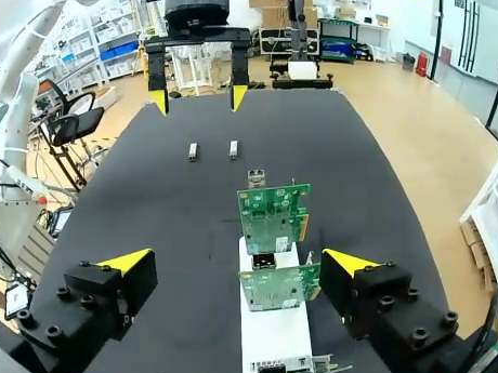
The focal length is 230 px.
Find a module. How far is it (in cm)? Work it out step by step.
Pixel: (274, 218)
Edges: (242, 223), (308, 217)
Size in pixels = √((308 - 242)² + (223 - 217)²) = 66 px
Real size ≈ 6.7 cm
Depth = focal length · real size / size in pixels = 230 · 6.7 / 66 = 23.3 cm
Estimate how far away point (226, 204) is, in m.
0.38
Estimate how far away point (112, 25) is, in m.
2.69
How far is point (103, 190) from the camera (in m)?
0.43
